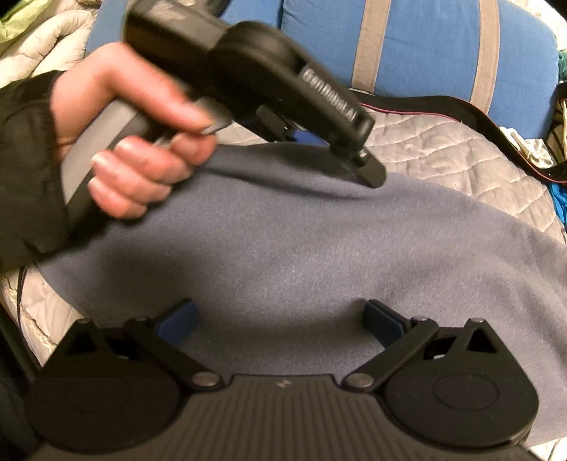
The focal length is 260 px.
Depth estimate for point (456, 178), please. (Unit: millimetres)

~254 mm

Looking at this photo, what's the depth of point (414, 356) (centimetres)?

~7.0 cm

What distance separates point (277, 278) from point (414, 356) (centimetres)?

~9.6 cm

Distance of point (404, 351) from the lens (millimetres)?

~70 mm

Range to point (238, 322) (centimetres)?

~13.3 cm

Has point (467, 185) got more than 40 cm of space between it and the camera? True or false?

false

